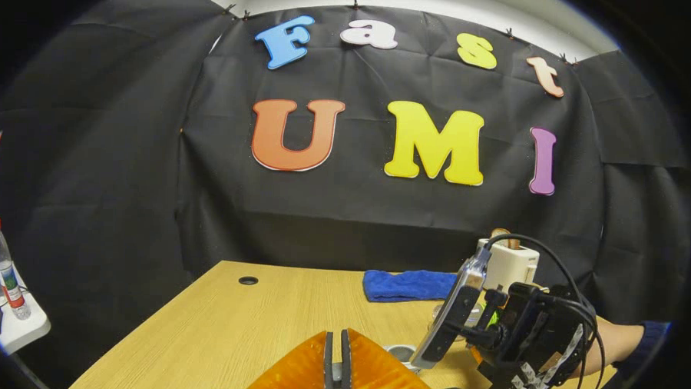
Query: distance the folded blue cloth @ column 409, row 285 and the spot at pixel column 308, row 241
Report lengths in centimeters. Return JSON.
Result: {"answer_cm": 34.5}
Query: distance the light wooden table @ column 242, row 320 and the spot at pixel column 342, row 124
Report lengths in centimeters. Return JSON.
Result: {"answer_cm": 70.5}
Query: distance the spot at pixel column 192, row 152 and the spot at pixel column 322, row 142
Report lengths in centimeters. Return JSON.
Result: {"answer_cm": 46.7}
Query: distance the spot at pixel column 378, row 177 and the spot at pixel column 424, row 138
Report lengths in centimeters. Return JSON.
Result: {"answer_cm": 22.1}
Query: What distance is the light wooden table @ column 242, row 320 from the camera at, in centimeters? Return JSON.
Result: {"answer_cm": 37.7}
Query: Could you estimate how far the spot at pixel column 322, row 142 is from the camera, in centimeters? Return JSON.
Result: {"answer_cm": 78.8}
